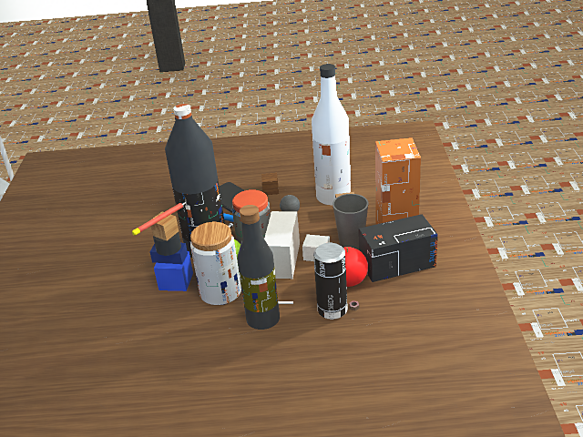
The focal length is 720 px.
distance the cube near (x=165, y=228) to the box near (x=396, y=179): 0.43 meters
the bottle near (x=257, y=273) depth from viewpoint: 1.18 meters
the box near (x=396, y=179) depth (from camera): 1.34 meters
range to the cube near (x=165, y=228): 1.28 meters
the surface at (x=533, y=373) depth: 1.12 meters
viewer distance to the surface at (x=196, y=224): 1.38 meters
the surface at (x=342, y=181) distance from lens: 1.52 meters
